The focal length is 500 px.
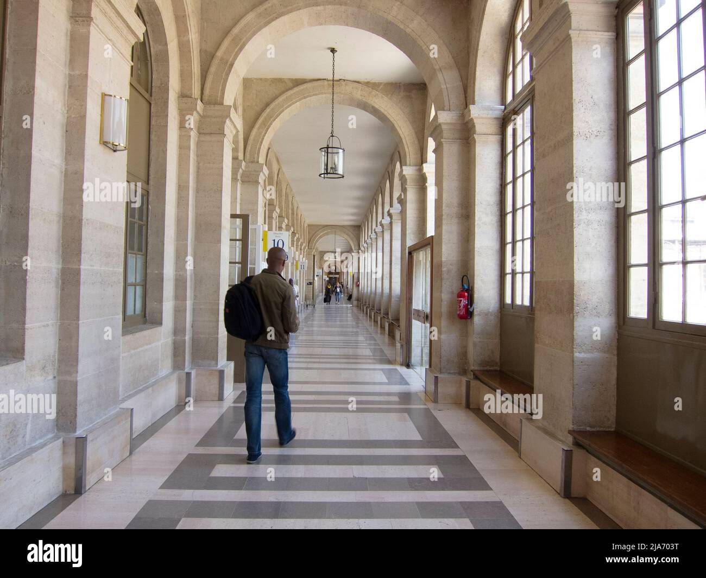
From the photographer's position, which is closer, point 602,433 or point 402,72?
point 602,433

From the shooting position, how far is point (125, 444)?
3990 millimetres

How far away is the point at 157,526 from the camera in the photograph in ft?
9.53

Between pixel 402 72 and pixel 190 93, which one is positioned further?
pixel 402 72

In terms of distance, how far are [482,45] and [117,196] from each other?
4658mm

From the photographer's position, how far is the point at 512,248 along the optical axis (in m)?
5.83

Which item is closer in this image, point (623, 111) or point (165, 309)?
point (623, 111)

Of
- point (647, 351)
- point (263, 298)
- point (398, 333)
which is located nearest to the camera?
point (647, 351)

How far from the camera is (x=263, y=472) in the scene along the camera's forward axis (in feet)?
12.4

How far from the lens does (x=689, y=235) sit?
2916 millimetres

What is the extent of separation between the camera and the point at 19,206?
3.08 metres

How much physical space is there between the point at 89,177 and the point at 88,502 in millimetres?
2183

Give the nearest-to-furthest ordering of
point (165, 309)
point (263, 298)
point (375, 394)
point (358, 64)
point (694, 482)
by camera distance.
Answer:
point (694, 482) → point (263, 298) → point (165, 309) → point (375, 394) → point (358, 64)

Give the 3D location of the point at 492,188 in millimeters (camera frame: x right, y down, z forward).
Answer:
(1736, -1259, 6199)

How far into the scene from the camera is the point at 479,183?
6211 mm

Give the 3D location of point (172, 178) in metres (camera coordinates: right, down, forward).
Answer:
(-2.12, -1.30, 5.84)

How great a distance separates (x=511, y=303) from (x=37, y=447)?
15.6ft

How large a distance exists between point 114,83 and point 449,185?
13.4ft

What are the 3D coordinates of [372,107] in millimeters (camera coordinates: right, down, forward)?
(401, -3673, 10070)

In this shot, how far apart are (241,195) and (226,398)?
202 inches

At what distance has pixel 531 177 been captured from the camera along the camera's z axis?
5.27m

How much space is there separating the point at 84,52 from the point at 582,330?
3991 mm

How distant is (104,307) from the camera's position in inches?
148
